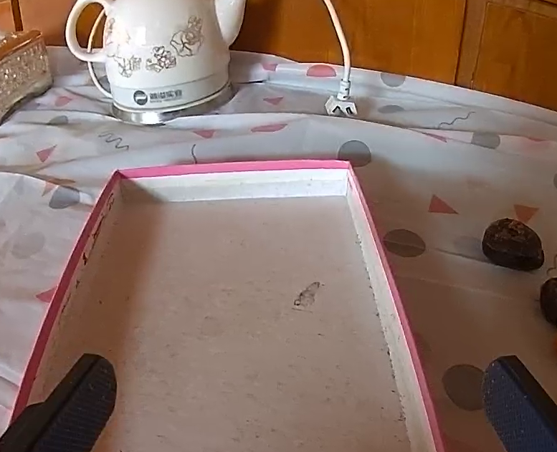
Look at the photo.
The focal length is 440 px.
[request] hey which is further back, the point at column 510, row 31 or the point at column 97, row 376
a. the point at column 510, row 31 b. the point at column 97, row 376
[reply] a.
[request] How far off is the point at column 510, row 31 from the point at column 97, row 376?
a. 14.1 cm b. 27.4 cm c. 7.2 cm d. 53.5 cm
[reply] d.
[request] Tell me the distance between the camera and the point at column 494, row 165.
a. 37.8 cm b. 21.4 cm
[reply] a.
